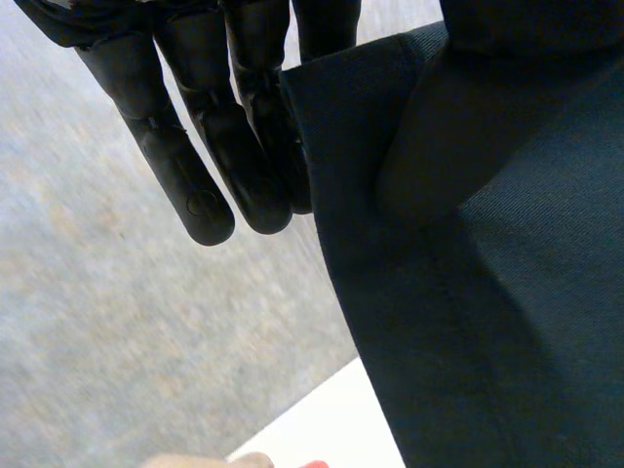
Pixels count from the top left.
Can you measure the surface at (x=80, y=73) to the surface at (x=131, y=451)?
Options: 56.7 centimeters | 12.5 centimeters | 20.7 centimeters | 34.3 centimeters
56.7 centimeters
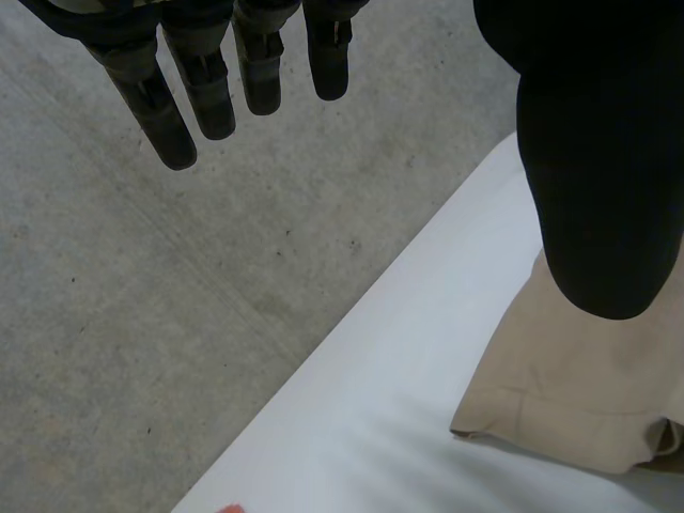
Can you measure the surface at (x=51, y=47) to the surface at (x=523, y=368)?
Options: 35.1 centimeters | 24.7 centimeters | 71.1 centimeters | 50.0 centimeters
71.1 centimeters
